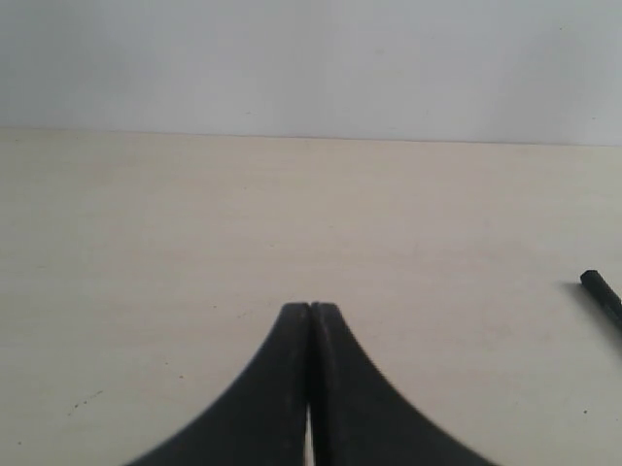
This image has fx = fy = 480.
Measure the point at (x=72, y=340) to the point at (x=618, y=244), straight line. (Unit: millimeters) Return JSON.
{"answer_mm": 496}
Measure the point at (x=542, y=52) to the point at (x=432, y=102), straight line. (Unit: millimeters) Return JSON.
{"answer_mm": 142}
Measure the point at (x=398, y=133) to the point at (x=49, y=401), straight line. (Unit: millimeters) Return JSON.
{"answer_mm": 512}
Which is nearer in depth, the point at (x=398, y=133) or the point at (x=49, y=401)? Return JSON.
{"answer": "point at (x=49, y=401)"}
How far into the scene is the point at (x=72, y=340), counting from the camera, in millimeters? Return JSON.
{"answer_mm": 349}
